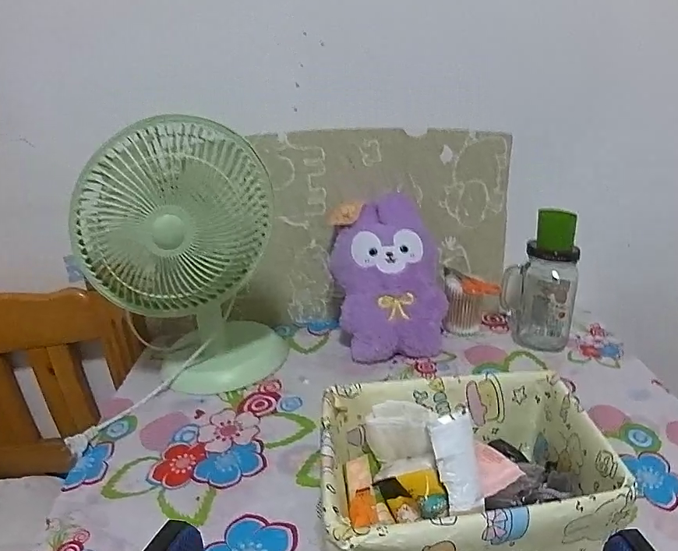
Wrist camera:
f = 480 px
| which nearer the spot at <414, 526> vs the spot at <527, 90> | the spot at <414, 526> |
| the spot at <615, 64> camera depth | 60.2cm |
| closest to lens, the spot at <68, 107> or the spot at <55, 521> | the spot at <55, 521> |
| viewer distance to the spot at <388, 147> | 65.1cm |
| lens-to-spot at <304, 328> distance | 70.4cm |
